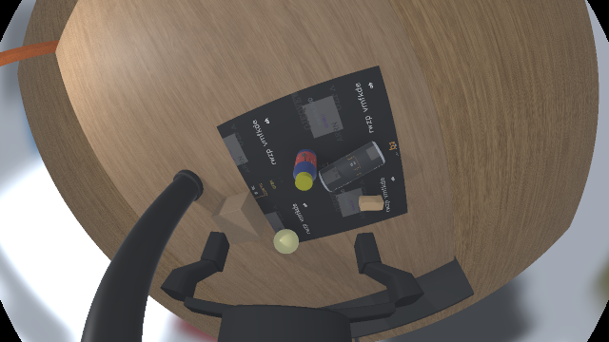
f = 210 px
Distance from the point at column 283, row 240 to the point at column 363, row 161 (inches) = 11
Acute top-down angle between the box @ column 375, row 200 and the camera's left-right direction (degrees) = 2
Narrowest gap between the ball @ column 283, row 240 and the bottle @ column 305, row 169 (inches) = 7
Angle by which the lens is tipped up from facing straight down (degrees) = 27
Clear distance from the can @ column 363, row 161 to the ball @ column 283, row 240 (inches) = 6
